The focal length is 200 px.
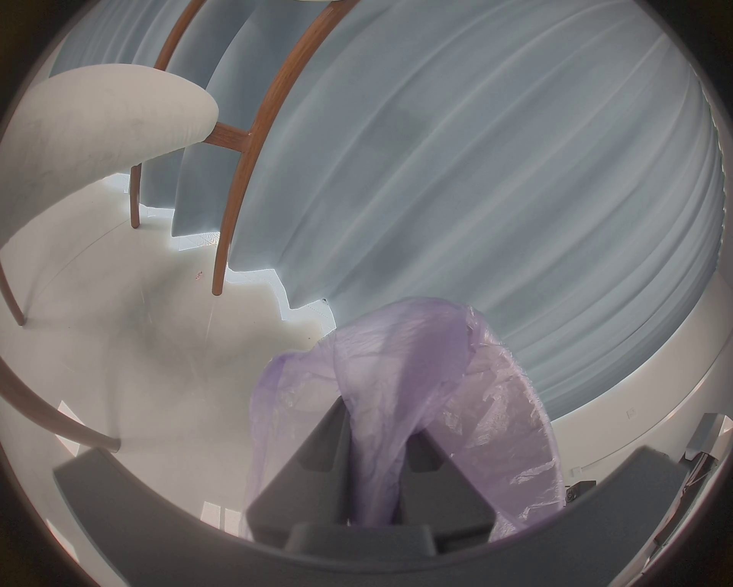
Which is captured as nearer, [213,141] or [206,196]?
[213,141]

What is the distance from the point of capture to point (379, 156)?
0.33 metres

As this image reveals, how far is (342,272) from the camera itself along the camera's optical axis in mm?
528

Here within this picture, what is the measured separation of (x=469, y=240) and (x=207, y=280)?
2.284ft

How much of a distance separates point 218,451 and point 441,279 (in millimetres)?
665

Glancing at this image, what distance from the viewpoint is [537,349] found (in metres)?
0.61

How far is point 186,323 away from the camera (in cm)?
34.8

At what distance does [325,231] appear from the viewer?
16.90 inches

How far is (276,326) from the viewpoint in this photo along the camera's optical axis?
19.99 inches

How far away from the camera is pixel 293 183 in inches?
14.48

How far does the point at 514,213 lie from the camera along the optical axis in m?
0.40

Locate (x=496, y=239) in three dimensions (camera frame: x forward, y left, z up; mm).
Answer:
(443, -336, 140)

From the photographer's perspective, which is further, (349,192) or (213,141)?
(349,192)

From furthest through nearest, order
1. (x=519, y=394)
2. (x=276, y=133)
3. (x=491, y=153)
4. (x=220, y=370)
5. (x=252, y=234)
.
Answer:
(x=252, y=234)
(x=220, y=370)
(x=491, y=153)
(x=276, y=133)
(x=519, y=394)

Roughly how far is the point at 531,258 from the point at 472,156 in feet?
0.91

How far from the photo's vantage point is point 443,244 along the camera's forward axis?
384 millimetres

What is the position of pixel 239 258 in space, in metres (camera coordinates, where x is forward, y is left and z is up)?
(0.455, 0.328, 0.091)

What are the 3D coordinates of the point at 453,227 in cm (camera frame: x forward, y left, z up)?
(36.7, -17.7, 13.3)

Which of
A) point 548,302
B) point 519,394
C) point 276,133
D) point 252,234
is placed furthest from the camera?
point 548,302

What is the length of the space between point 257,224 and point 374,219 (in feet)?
0.87

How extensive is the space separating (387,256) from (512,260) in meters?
0.32

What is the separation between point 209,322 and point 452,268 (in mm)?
638

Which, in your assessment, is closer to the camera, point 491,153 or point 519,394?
point 519,394
